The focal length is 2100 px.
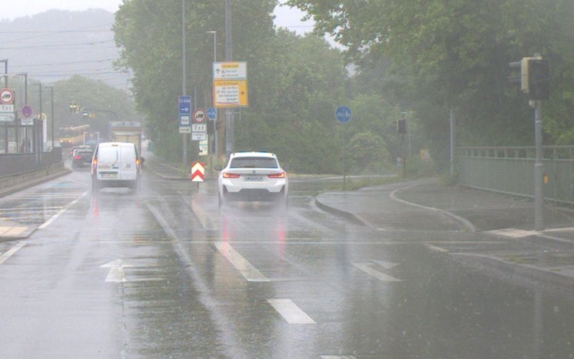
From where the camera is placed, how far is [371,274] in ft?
246

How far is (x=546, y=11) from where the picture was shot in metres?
62.2

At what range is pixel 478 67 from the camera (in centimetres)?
6562

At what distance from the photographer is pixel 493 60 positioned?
207ft

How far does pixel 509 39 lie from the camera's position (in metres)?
65.4

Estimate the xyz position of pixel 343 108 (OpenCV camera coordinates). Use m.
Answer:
(2.02, -2.51, 75.16)

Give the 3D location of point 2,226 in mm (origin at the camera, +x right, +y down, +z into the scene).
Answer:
(-5395, 881, 39594)

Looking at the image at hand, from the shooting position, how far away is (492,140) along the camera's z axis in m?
68.4

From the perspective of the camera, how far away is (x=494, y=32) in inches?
2521

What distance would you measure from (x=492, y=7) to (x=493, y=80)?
2.44 m

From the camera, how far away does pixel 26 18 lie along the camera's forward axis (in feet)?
124

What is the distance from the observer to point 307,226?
5377cm

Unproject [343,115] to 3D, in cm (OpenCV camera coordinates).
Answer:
(201, -226, 7476)
